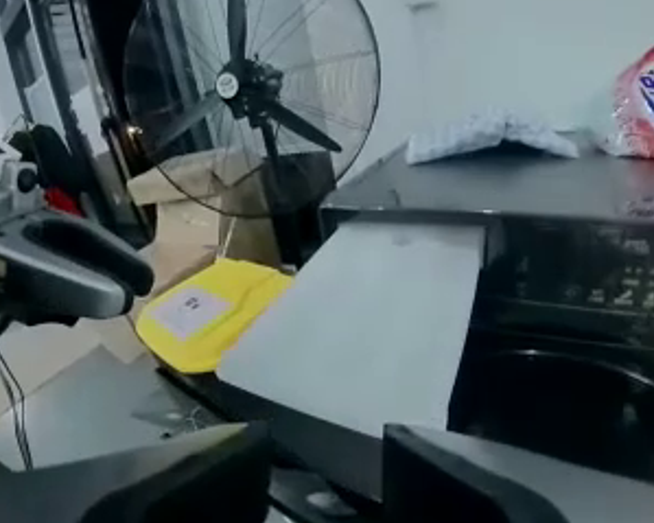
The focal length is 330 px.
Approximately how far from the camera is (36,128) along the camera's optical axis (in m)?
2.054

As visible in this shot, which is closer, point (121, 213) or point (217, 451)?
point (217, 451)

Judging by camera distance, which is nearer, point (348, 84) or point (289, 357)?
point (289, 357)

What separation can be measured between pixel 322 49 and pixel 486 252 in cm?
73.9

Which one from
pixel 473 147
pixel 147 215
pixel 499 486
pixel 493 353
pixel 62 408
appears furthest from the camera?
pixel 147 215

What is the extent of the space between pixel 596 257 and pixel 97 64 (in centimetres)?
270.9

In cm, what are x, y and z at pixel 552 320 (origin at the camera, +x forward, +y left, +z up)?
(30.6, -23.6, -6.1)

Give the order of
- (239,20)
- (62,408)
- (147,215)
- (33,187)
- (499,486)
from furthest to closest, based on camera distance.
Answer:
(147,215)
(62,408)
(239,20)
(33,187)
(499,486)

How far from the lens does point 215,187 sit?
4.291 ft

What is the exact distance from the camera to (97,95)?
6.271ft

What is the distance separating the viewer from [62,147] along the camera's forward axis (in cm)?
224.8

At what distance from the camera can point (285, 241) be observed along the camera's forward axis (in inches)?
67.21

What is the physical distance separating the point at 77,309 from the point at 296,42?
2.894ft

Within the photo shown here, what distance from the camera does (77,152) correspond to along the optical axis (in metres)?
2.350

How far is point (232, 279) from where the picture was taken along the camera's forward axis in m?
0.916

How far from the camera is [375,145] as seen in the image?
1087 mm

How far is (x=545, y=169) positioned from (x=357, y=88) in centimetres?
56.5

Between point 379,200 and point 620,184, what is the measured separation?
28.6 centimetres

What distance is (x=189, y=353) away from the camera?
2.243ft

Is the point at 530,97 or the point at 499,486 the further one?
the point at 530,97

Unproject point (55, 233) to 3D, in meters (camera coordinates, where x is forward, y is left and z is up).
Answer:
(0.203, 0.198, 0.022)

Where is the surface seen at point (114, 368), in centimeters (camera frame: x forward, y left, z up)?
(144.0, 106.0, -53.1)

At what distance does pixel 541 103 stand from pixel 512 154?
0.507m
